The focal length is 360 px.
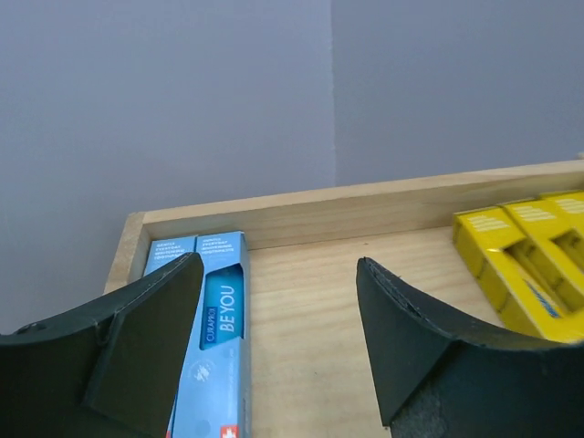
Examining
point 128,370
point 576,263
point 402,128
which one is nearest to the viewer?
point 128,370

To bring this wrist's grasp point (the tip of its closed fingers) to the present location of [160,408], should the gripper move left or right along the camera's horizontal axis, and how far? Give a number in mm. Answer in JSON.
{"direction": "left", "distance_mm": 34}

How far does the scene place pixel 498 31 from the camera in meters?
0.361

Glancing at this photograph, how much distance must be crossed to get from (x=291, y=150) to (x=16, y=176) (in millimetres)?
333

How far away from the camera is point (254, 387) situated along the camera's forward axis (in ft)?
0.779

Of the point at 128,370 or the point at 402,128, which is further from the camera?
the point at 402,128

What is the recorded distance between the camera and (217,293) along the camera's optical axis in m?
0.257

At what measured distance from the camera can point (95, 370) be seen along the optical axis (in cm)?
7.1

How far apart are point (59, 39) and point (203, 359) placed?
30.8cm

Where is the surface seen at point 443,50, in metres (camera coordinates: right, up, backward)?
(0.175, 0.198, -0.407)

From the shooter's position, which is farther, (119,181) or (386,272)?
(119,181)

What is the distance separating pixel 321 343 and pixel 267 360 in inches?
1.57

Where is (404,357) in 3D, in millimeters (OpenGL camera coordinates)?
(28, -33, -88)

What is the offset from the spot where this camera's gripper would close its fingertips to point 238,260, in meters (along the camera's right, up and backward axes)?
(-0.034, -0.011, -0.125)

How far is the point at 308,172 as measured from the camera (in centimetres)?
58.6

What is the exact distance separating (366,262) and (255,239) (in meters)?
0.186

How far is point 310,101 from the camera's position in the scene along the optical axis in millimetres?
519

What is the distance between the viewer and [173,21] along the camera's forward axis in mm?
367

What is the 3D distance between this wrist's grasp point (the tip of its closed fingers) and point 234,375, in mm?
99

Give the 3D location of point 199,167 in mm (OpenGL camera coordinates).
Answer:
(-111, 68, -441)

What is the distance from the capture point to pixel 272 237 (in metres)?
0.314

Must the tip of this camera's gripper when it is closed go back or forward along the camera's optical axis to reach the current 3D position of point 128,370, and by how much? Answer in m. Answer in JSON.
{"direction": "back", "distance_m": 0.064}

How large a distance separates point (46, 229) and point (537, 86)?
0.540 metres

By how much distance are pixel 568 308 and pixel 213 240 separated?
0.256 metres

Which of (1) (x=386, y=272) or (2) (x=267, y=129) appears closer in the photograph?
(1) (x=386, y=272)

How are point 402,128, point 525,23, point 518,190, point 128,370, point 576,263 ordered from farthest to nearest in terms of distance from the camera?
point 402,128 → point 525,23 → point 518,190 → point 576,263 → point 128,370

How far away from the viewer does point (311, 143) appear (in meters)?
0.562
